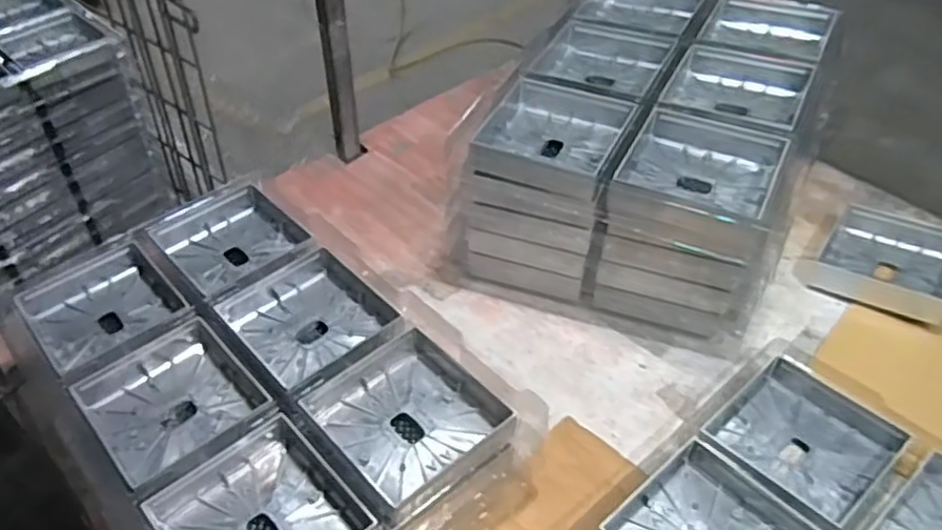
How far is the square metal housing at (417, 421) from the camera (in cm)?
61.6
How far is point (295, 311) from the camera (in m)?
0.674
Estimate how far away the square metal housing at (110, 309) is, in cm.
72.7
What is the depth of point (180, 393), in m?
0.625
